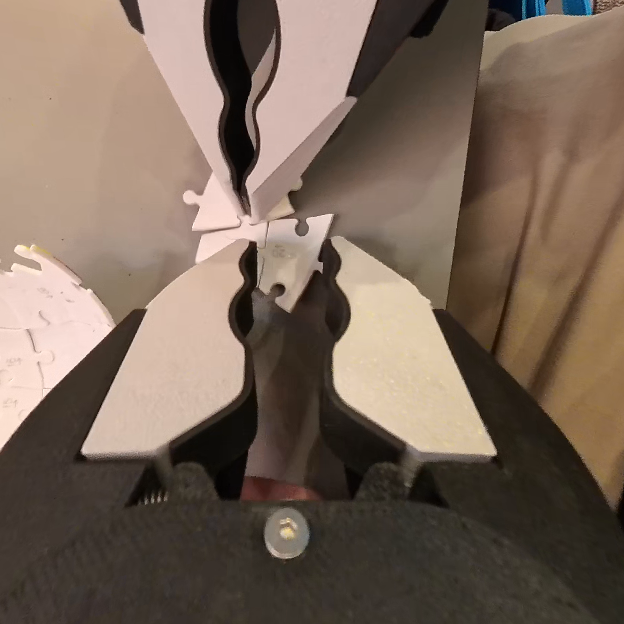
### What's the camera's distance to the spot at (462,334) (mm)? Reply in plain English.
The camera is separated from the spot at (462,334) by 89 mm.

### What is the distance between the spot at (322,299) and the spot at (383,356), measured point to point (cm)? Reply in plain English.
The straight-line distance between the spot at (322,299) and the spot at (383,356) is 7 cm.

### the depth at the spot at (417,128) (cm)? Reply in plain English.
In camera coordinates, the spot at (417,128) has a depth of 14 cm.

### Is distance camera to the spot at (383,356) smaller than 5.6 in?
Yes.

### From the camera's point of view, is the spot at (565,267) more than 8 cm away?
Yes.

